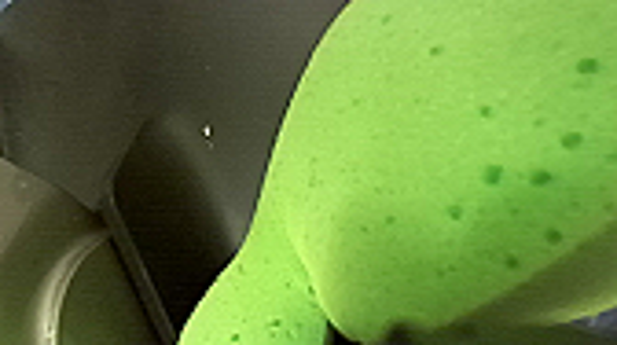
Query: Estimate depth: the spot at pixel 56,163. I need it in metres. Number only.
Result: 0.277
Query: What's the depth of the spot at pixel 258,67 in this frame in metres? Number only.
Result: 0.186
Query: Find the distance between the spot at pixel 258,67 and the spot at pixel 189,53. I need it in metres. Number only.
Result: 0.049
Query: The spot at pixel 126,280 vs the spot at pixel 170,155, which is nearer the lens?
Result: spot at pixel 126,280
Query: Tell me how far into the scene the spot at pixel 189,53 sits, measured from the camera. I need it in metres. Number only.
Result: 0.200
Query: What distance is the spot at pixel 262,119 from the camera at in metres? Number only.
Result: 0.187
